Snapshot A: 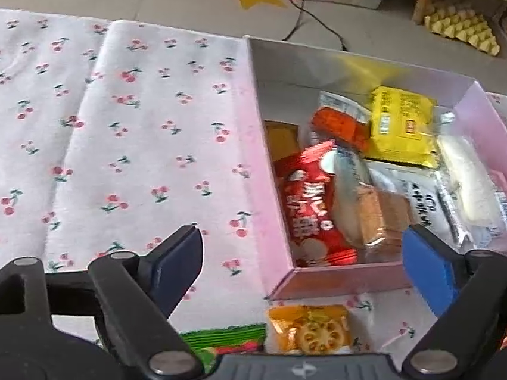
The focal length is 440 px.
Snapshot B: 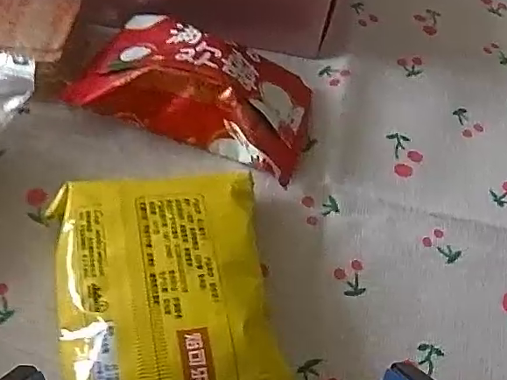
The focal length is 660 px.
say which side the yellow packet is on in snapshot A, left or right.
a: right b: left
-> a
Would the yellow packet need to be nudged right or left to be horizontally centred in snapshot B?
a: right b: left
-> a
